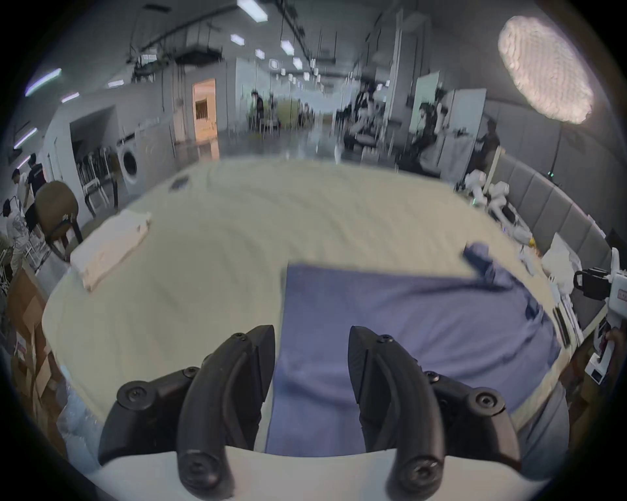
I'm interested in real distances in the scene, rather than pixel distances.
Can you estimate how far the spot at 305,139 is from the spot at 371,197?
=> 461.4 centimeters.
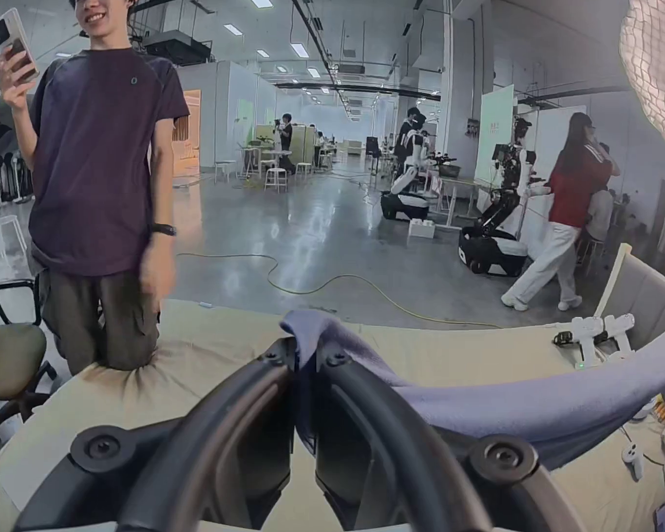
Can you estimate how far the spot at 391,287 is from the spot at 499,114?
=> 296.2 centimeters.
